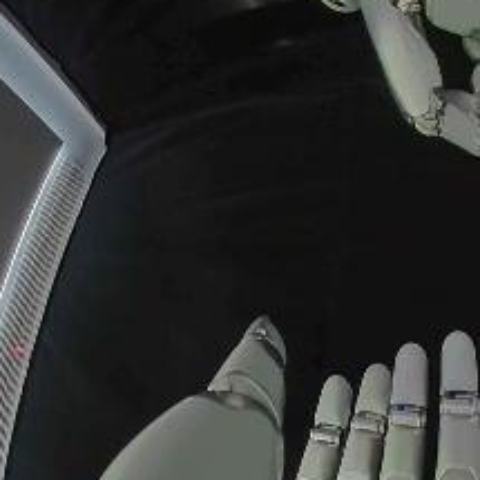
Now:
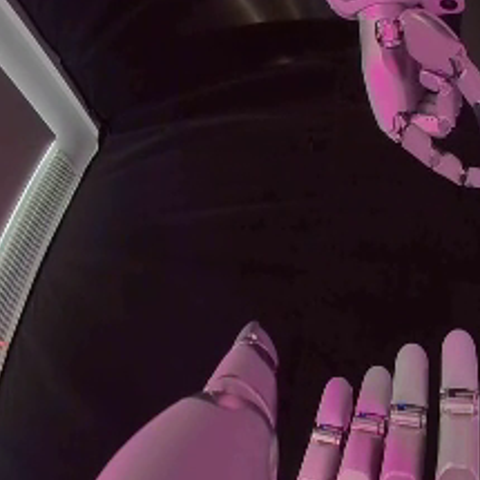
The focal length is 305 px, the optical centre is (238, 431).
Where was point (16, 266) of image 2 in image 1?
[34, 274]
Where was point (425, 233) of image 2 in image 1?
[442, 203]
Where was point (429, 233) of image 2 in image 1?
[447, 203]
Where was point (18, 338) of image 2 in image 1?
[41, 343]
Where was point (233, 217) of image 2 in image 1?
[249, 204]
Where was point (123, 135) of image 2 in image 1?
[131, 133]
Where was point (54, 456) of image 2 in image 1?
[84, 456]
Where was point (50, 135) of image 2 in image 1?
[57, 141]
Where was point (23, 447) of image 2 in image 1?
[52, 450]
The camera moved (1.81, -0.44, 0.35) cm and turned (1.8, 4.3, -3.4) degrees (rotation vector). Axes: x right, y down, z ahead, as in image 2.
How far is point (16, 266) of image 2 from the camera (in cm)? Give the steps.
Match in image 1: (34, 274)
Lens distortion: too large to triangulate
Depth by eye ≈ 107.0 cm
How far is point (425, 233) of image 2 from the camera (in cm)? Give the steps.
Match in image 1: (442, 203)
Lens distortion: too large to triangulate
Depth by eye ≈ 65.5 cm
